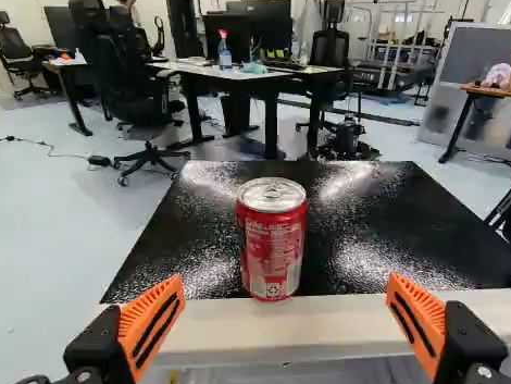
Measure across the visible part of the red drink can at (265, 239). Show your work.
True span ≈ 5.0 cm
Edges: (242, 239), (303, 239)
Span in pixels = 303 − 242 = 61 px
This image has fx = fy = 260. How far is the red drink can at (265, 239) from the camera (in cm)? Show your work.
Depth = focal length × true span / span in pixels = 260 × 5.0 / 61 = 21.3 cm
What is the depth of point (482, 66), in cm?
254.5
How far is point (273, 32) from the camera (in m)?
1.932
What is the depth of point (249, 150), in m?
2.752
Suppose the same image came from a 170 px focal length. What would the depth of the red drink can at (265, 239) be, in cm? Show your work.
Depth = focal length × true span / span in pixels = 170 × 5.0 / 61 = 13.9 cm
